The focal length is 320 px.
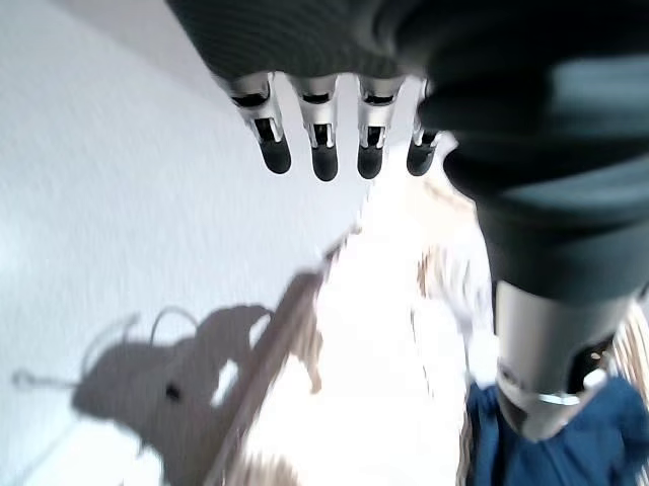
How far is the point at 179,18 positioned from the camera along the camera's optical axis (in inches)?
2.66

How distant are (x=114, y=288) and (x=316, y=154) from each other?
23.6 centimetres

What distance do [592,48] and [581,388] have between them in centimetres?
7.1

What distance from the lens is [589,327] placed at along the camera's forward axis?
0.06 metres

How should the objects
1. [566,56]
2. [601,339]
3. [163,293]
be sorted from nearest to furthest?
[566,56], [601,339], [163,293]

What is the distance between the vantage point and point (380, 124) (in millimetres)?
142

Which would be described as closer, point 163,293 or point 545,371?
point 545,371

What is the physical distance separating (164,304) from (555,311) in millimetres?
297

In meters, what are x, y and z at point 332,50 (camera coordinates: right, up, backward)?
(0.000, 0.044, -0.067)

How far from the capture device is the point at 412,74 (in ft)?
0.22

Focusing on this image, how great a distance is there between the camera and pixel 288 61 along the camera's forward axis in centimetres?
7.2

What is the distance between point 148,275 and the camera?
295mm

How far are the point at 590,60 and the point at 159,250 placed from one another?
1.098ft

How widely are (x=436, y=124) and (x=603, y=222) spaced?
0.105 feet

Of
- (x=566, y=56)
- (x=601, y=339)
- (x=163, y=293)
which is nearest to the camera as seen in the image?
(x=566, y=56)

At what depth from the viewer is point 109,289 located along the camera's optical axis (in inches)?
11.10

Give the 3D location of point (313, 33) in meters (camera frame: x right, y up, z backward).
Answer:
(-0.004, 0.045, -0.064)

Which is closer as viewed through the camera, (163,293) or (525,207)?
(525,207)

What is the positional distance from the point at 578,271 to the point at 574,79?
0.103ft

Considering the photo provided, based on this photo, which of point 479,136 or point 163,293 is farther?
point 163,293

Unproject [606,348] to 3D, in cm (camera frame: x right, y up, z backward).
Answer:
(5.8, -1.9, -6.7)

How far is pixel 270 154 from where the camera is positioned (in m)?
0.15

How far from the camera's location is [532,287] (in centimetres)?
6.2
